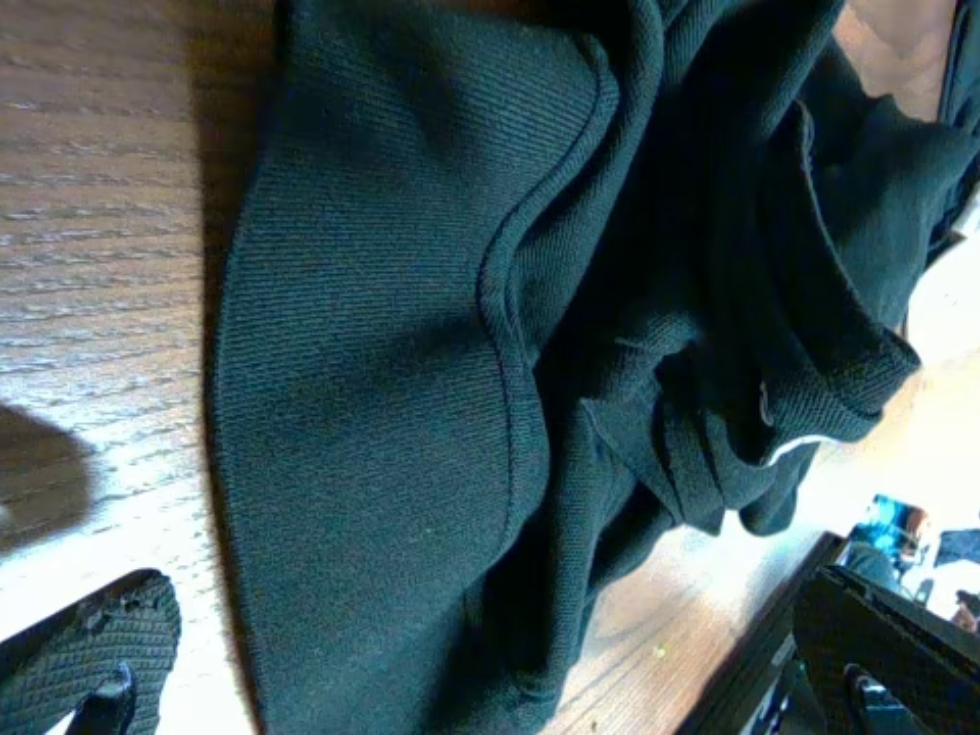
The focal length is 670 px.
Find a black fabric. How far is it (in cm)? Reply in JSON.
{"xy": [505, 350], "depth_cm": 14.6}
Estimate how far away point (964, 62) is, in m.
0.49
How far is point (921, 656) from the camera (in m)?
0.07
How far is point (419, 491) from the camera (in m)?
0.14
